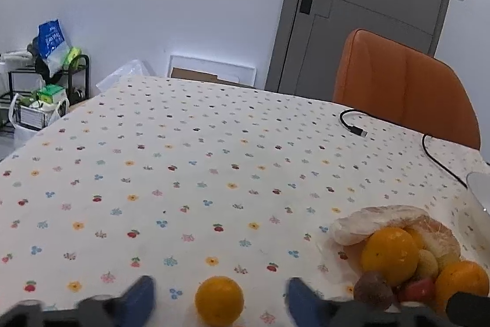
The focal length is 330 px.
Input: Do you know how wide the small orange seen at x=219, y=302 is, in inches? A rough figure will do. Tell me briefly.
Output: The estimated width of the small orange seen at x=219, y=302 is 1 in.
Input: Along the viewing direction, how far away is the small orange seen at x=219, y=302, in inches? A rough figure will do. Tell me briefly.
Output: The distance between the lens and the small orange seen at x=219, y=302 is 6 in.
